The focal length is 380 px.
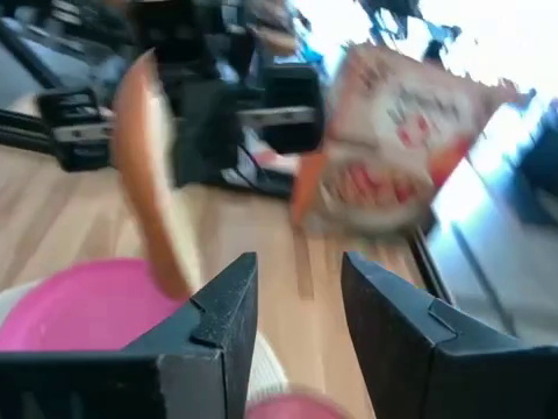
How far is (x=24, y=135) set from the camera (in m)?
0.575

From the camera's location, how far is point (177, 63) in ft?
0.845

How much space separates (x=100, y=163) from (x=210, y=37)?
119 mm

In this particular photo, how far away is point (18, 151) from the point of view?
0.566 meters

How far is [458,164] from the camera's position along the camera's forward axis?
0.533 meters

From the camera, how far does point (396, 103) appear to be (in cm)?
47.3

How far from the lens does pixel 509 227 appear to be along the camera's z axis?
265.9 centimetres

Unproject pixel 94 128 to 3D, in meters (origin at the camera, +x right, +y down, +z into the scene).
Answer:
(-0.122, -0.053, 0.251)

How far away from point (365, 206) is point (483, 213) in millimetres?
2515

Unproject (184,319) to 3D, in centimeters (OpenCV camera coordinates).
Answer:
(-1.7, 2.0, 6.8)

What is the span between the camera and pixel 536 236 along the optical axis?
264.9 centimetres

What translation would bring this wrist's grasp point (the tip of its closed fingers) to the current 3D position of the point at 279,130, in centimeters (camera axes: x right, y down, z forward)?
(-0.9, -7.4, 16.2)

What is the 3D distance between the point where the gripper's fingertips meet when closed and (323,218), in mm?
480

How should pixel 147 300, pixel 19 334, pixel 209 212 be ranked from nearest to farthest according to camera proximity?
pixel 19 334, pixel 147 300, pixel 209 212

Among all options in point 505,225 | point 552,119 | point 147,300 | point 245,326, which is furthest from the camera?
point 552,119

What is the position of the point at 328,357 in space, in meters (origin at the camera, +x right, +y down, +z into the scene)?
(0.057, 0.172, 0.445)

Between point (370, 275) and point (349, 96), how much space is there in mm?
416

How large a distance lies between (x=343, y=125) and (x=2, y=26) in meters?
0.446

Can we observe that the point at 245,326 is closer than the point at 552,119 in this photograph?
Yes

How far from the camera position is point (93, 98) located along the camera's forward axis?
24.9cm

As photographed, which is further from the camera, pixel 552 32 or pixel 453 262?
pixel 552 32

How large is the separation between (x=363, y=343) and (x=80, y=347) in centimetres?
36.5

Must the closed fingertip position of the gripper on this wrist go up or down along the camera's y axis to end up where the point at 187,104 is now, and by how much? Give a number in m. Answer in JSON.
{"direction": "up", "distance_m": 0.081}

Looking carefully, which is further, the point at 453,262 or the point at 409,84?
the point at 453,262

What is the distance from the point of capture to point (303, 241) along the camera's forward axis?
0.597m

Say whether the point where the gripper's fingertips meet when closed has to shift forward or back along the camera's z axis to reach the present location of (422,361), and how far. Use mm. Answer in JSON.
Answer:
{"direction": "back", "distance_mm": 45}

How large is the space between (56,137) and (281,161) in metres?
0.497
